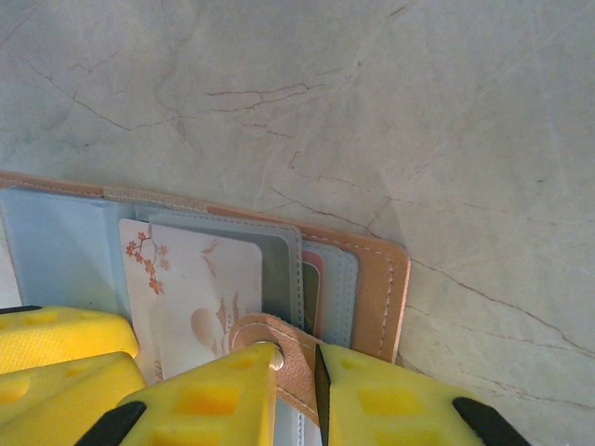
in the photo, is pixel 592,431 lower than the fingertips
yes
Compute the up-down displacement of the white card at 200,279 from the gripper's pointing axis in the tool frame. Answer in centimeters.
up 1.3 cm
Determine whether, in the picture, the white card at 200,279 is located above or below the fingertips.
above
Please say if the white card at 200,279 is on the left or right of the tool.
left
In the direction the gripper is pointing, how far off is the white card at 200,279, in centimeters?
1.8 cm
